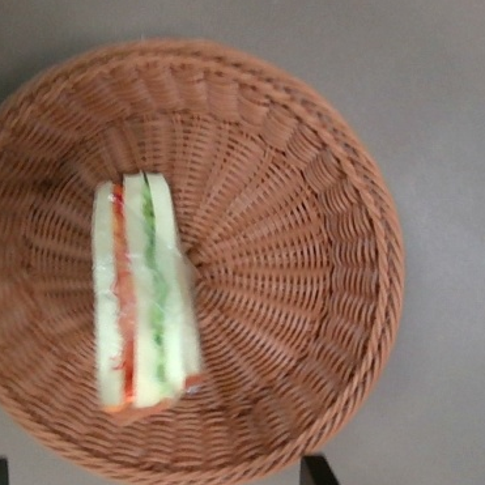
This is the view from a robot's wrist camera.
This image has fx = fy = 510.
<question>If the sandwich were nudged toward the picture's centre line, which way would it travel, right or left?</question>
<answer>right</answer>
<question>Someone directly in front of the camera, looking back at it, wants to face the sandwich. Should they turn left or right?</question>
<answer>right</answer>
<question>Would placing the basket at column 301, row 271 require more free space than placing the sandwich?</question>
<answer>yes</answer>
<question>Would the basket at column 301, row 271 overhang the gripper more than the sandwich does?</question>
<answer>yes</answer>
